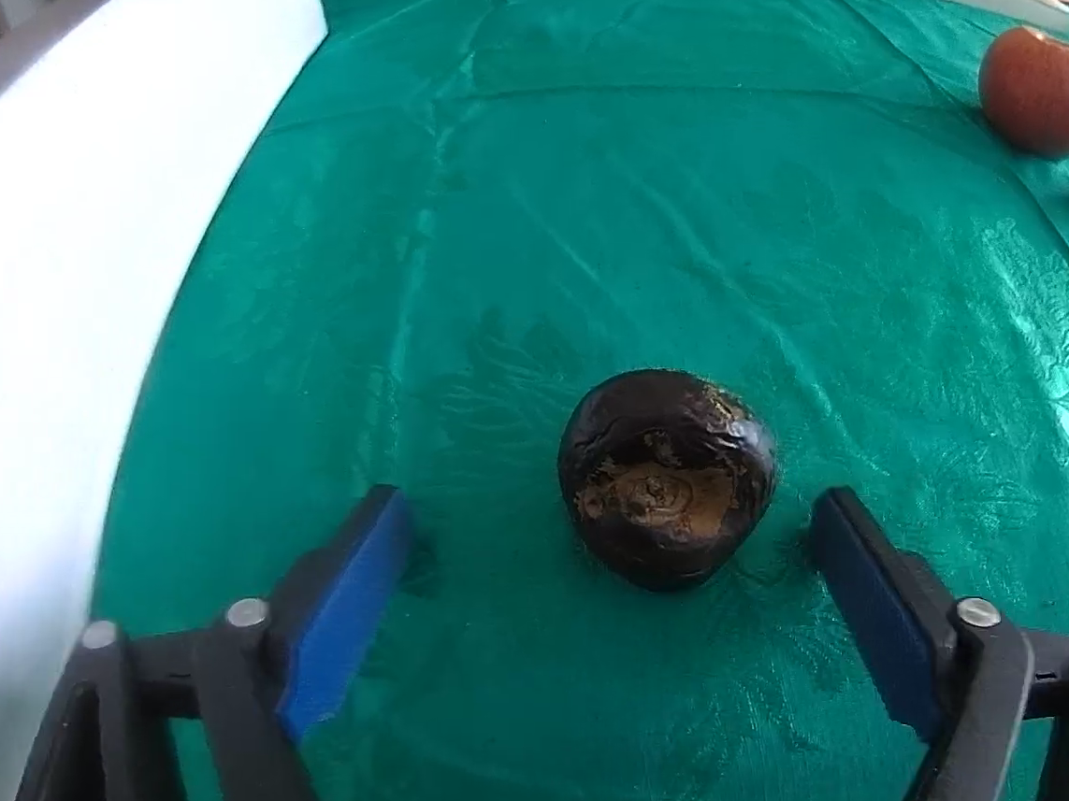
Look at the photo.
If someone viewed this photo upside down, would the red apple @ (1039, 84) look higher than the dark fruit @ (665, 464) to them? -> no
Would the red apple mostly fit inside a crop of the image's left half? -> no
Reading the photo right to left like a line of Arabic text, do you come to the red apple before or after the photo's centre? -> before
Which of the dark fruit @ (665, 464) or the red apple sits with a smaller gap to the image's upper border? -> the red apple
